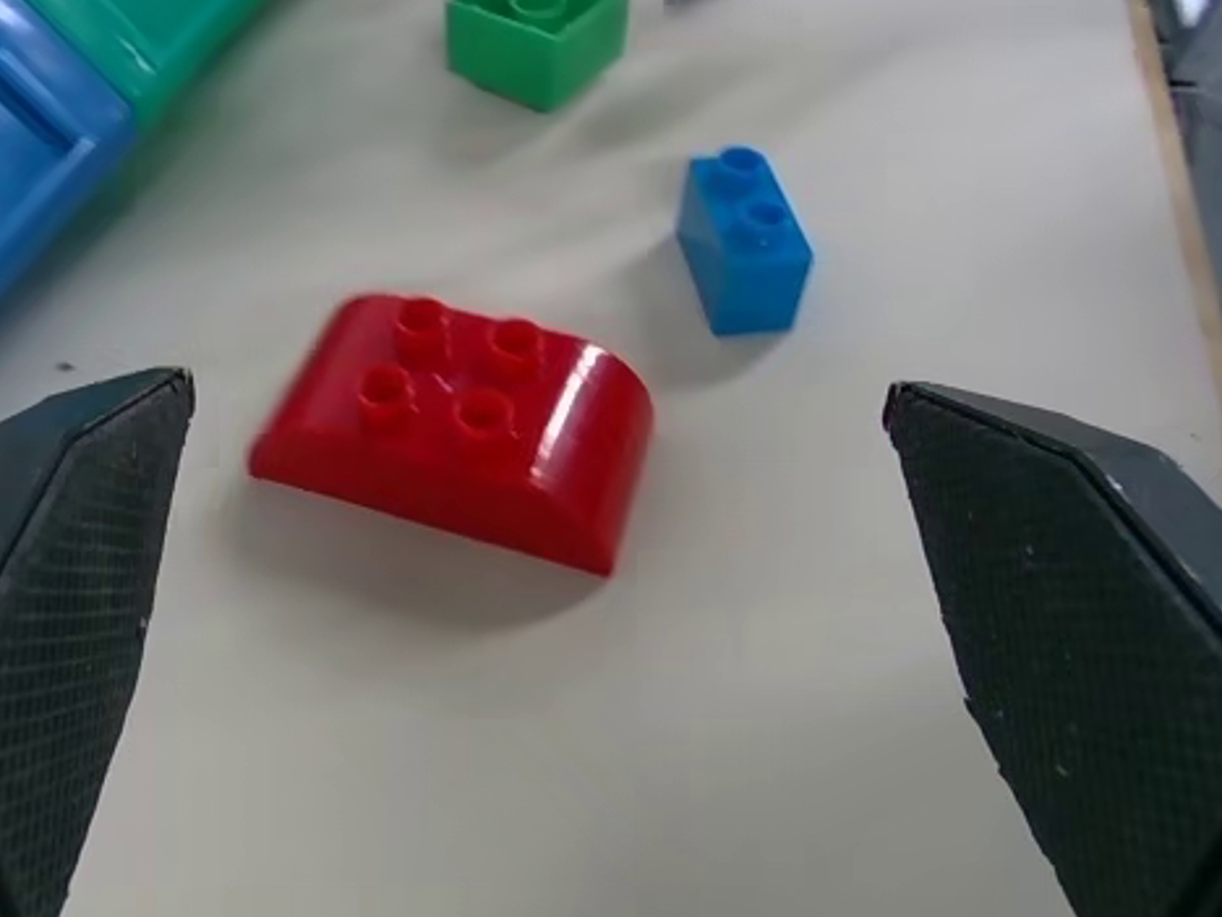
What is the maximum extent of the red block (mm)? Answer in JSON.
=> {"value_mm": 56}
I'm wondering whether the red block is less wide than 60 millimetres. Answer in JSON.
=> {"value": true}
